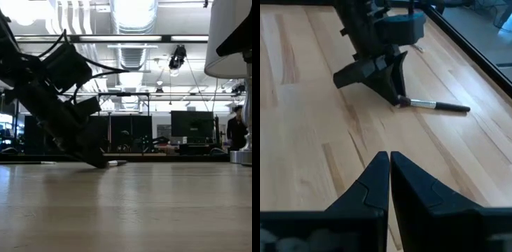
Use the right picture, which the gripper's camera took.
<question>How far away from the viewer does the point at [302, 121] sit?</question>
<answer>About 12.7 inches</answer>
<question>closer one? the brush @ [436, 105] / the point at [482, 73]</question>
<answer>The brush @ [436, 105]</answer>
<question>Relative to the camera, is the point at [337, 34] farther off than the point at [415, 96]?</question>
<answer>Yes</answer>
<question>Measure the straight-line distance from the point at [302, 121] to the brush @ [436, 105].</question>
<answer>About 9.0 inches</answer>
<question>Between the point at [340, 208] and the point at [269, 181], what's closest to the camera?</question>
<answer>The point at [340, 208]</answer>
<question>distance from camera to the point at [500, 186]?</question>
<answer>About 13.3 inches</answer>
